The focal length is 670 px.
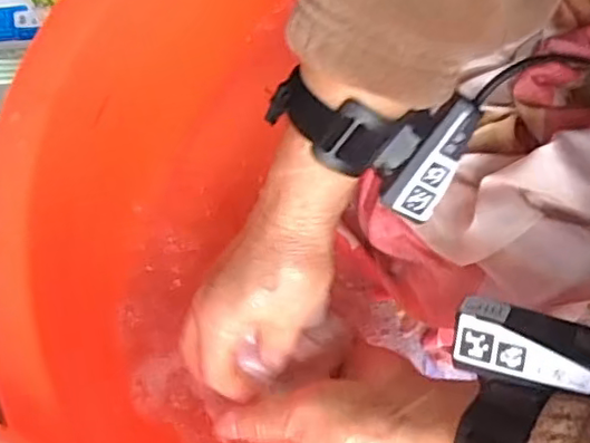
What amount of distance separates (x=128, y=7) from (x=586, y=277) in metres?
0.313

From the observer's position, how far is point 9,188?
1.290 feet

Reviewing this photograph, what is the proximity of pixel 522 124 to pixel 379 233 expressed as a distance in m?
0.110

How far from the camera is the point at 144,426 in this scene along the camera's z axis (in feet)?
1.426

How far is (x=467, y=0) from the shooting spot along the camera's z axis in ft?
0.852

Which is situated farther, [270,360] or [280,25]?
[280,25]

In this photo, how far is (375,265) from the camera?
468 millimetres

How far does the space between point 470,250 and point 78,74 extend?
0.849ft

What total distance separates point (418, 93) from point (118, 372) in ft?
0.899

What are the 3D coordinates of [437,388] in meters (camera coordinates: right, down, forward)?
(0.077, 0.090, 0.360)

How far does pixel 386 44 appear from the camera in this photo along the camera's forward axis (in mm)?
287

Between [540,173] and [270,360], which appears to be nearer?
[540,173]

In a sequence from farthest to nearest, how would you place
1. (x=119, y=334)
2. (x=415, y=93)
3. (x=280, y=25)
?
(x=280, y=25) > (x=119, y=334) > (x=415, y=93)

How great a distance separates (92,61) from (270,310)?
7.64 inches

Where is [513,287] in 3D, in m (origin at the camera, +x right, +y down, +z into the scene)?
(0.122, 0.037, 0.374)

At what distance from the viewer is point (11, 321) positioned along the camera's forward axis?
37.9 centimetres

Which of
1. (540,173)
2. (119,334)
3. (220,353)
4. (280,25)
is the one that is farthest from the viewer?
(280,25)

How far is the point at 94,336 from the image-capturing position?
0.443 meters

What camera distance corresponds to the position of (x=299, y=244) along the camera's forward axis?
348 mm

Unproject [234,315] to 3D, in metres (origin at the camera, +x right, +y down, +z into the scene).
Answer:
(-0.033, 0.052, 0.367)

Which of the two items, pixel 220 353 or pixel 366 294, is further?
pixel 366 294

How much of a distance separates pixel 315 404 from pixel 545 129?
0.205m

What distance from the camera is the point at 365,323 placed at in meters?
0.479
